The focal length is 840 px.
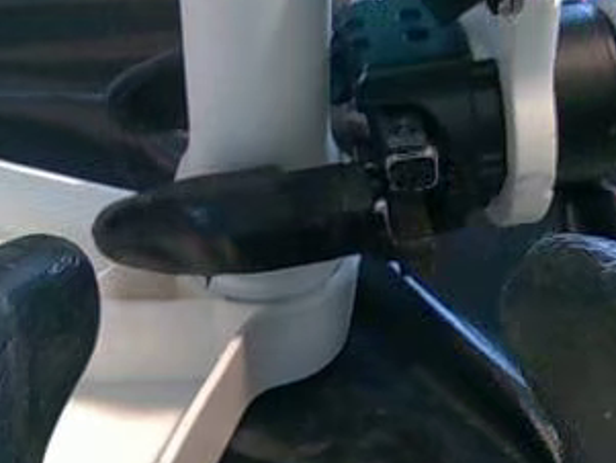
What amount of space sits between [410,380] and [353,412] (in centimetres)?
2.0

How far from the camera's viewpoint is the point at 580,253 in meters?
0.092

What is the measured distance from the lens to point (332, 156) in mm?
221

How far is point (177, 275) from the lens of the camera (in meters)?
0.222

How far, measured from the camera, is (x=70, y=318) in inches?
3.62

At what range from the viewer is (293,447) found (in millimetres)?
227

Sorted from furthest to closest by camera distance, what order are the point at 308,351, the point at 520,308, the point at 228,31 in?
the point at 308,351
the point at 228,31
the point at 520,308

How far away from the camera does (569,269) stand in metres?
0.093

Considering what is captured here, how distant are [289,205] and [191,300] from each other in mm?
43

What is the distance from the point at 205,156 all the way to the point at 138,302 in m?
0.045

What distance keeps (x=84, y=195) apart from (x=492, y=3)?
136 millimetres

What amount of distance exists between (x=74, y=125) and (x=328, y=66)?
170 mm

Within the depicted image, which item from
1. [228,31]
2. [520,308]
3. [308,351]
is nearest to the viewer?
[520,308]

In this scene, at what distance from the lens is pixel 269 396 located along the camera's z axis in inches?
9.43

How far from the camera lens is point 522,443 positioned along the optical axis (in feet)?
0.756

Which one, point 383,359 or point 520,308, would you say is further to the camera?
point 383,359

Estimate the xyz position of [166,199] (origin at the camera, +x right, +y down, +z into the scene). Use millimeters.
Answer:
(-36, -8, 209)

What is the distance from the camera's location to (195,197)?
0.206 m

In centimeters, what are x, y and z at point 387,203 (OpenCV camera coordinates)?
(1.9, -0.7, 20.7)

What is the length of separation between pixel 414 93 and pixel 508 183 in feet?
0.108

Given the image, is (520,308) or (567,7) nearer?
(520,308)

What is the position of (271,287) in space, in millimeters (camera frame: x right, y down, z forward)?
(-10, 15, 224)

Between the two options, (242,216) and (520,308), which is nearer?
(520,308)
